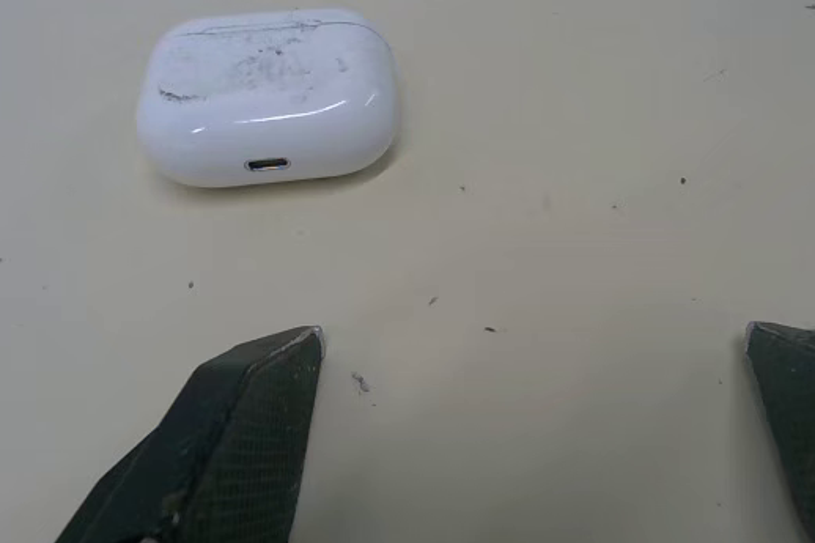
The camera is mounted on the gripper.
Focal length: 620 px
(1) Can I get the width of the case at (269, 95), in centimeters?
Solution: The case at (269, 95): about 4.7 cm.
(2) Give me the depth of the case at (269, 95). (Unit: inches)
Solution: Estimated at 4.4 in.
